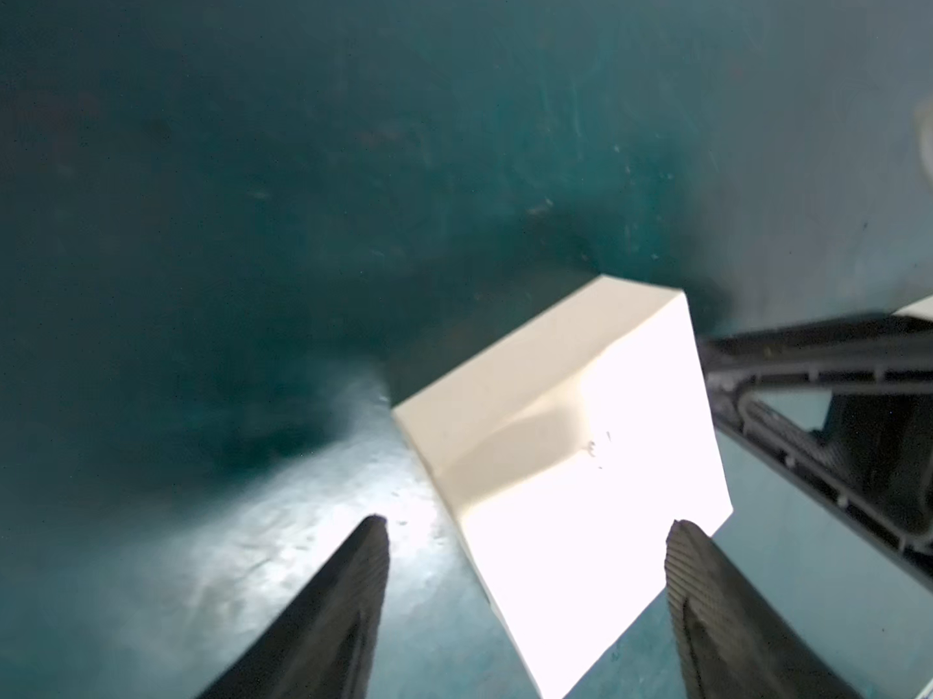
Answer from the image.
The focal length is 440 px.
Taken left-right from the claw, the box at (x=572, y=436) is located 0.4 inches to the right.
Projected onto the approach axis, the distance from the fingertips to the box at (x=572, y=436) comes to 0.7 inches.
